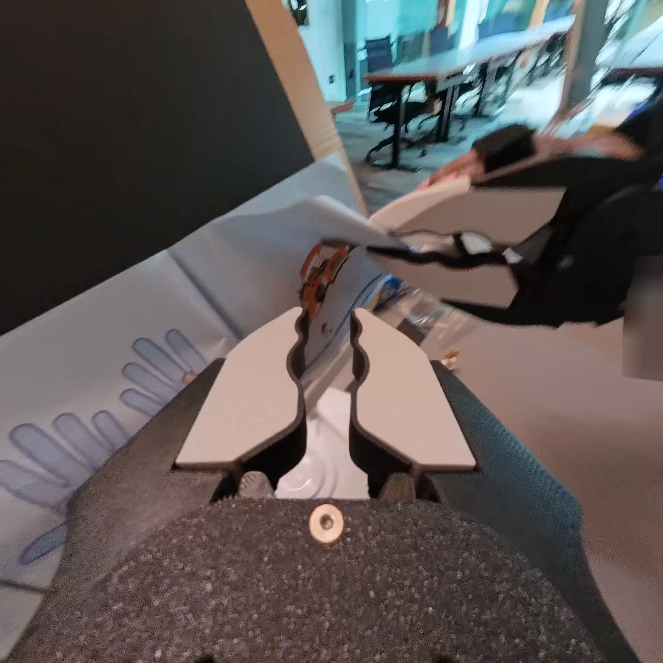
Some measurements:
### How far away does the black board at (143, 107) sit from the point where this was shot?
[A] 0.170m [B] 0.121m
B

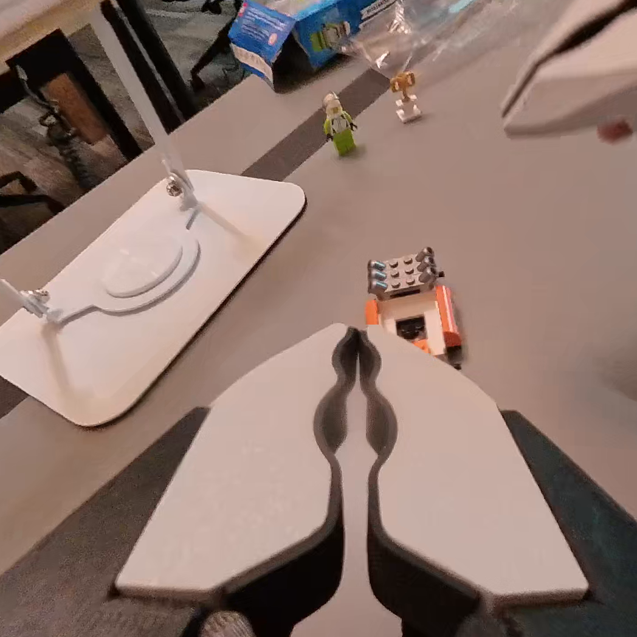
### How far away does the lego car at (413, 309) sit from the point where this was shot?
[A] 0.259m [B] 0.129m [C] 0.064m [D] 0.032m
A

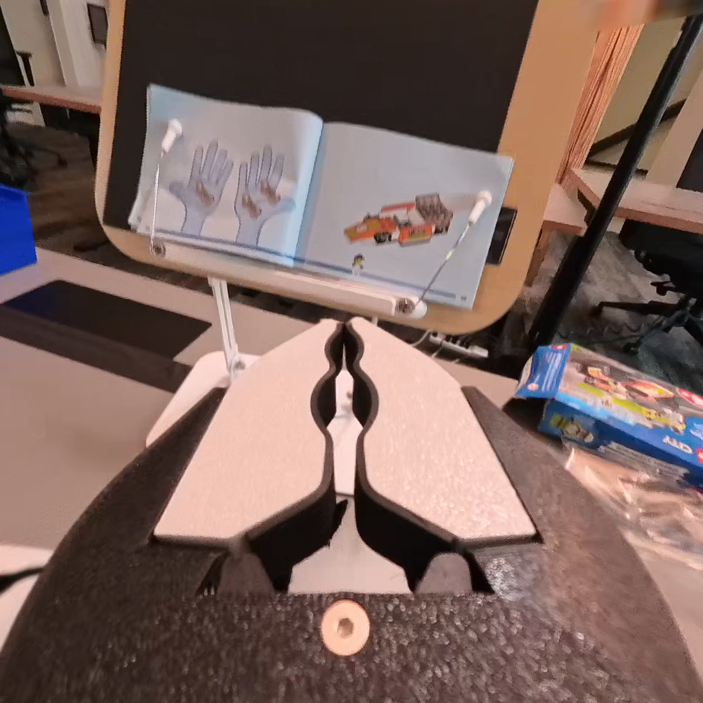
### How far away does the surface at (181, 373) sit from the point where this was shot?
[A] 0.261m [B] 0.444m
B

